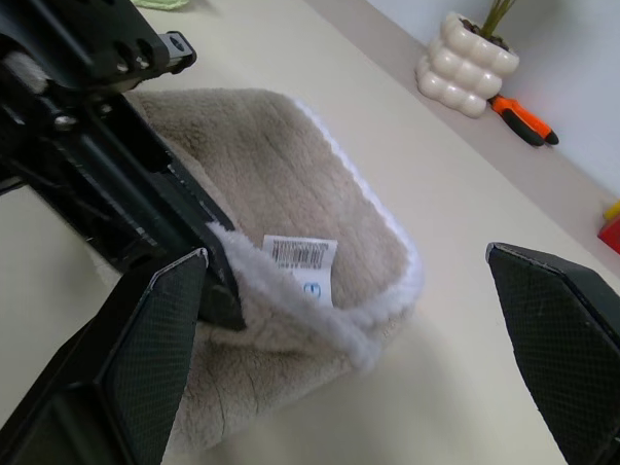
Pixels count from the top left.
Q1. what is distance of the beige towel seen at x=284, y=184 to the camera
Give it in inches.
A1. 7.7 in

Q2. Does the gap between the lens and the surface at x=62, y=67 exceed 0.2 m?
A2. no

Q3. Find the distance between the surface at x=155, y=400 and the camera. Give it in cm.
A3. 6.9 cm

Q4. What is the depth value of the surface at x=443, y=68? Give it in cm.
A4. 44.7 cm

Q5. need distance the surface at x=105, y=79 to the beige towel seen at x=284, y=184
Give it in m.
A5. 0.105 m

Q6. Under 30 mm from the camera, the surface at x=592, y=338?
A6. no

